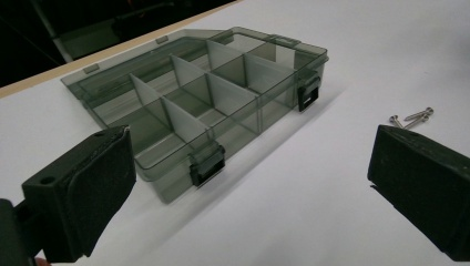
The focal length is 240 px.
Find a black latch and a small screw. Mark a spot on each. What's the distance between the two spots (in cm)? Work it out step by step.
Black latch: pixel (207, 159), depth ≈ 16.0 cm
Small screw: pixel (428, 112), depth ≈ 20.5 cm
Offset across the image ≈ 18.8 cm
Depth offset = 20.5 − 16.0 = 4.5 cm
Total distance = √(offset across the image² + depth offset²) = √(18.8² + 4.5²) = 19.3 cm
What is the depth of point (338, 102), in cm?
23.3
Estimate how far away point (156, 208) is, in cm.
16.7
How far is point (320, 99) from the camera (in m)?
0.240
